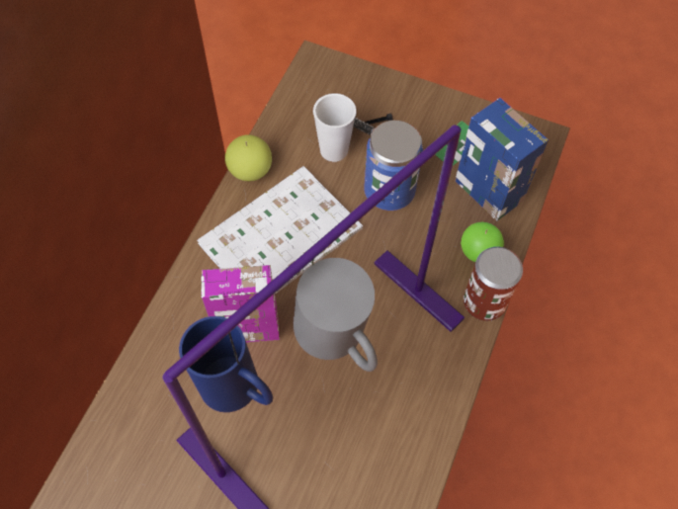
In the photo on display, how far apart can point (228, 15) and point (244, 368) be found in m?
1.962

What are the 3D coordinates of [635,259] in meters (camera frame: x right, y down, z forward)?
(0.812, 0.013, 2.170)

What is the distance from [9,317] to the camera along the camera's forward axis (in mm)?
1287

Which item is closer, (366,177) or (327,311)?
(327,311)

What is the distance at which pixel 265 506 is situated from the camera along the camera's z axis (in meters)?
1.054

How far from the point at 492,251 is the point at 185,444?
50.3cm

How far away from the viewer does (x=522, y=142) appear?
113.7cm

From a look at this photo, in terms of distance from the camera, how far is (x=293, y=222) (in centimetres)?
125.8

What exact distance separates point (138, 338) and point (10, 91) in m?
0.391

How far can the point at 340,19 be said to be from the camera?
8.423 ft

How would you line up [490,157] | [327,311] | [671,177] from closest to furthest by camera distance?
[327,311] < [490,157] < [671,177]

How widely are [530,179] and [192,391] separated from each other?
603 millimetres

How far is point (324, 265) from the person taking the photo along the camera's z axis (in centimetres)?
79.9

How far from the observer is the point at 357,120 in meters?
1.339

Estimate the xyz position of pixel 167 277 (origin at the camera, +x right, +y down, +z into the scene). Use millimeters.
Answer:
(-265, 35, 1223)

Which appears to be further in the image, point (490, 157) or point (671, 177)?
point (671, 177)

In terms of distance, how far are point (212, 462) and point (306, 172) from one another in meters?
0.514

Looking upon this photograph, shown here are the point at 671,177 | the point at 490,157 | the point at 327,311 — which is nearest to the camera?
the point at 327,311

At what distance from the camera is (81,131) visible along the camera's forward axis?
129.0 cm

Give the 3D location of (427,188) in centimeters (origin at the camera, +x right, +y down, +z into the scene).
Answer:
(14.6, -10.9, 130.3)

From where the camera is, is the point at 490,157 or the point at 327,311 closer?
the point at 327,311

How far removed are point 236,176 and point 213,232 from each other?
3.95 inches

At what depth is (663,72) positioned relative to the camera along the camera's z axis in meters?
2.478
